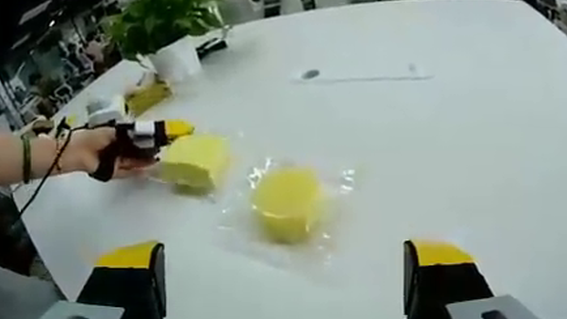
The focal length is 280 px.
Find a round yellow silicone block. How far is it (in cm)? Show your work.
Location: (288, 199)
Opposite edges: (252, 205), (324, 205)
Span in the image = 324 − 252 = 72 px
Actual span ≈ 7.8 cm
Distance from the camera = focal length × actual span ÷ span in the image = 280 × 7.8 ÷ 72 = 30.3 cm
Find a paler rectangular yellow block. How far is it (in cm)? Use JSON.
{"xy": [194, 160], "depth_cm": 38.2}
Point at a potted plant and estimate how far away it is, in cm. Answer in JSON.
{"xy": [167, 25], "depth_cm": 69.6}
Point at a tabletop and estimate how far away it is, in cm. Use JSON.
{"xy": [491, 115], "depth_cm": 32.5}
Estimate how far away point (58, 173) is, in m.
0.33
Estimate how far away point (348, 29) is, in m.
0.77
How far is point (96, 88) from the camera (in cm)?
134.4
